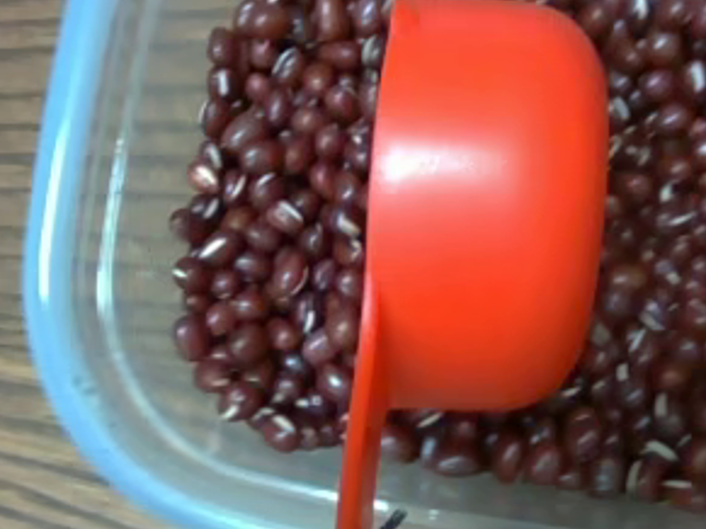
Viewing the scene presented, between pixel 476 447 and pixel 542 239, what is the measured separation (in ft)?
0.183

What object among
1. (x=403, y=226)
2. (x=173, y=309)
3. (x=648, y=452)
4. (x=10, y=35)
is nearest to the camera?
(x=403, y=226)

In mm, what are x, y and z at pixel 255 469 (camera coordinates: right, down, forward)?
(-21, 46, 174)

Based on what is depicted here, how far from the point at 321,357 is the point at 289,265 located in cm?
1.8

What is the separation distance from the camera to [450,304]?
0.097 m

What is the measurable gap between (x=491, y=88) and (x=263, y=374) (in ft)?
0.235

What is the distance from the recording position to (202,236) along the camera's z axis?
15.2 cm

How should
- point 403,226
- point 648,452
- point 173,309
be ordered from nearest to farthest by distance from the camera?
1. point 403,226
2. point 648,452
3. point 173,309

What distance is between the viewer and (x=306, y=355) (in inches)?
5.63

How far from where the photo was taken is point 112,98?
0.658ft

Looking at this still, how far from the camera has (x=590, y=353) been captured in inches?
5.39

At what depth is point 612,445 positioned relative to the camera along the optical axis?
13.5 centimetres

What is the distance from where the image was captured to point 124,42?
20.4cm

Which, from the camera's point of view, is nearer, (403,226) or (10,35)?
(403,226)

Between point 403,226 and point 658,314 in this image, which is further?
point 658,314

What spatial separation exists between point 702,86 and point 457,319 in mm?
74

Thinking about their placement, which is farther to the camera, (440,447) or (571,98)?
(440,447)

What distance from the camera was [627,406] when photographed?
0.442 ft

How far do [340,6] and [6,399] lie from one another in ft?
0.408

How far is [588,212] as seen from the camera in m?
0.099

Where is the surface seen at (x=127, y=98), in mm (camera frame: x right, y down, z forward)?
(-56, -41, 200)

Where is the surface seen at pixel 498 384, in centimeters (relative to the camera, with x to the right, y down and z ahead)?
(1.9, 1.6, 10.3)

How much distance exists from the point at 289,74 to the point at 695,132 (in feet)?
0.243
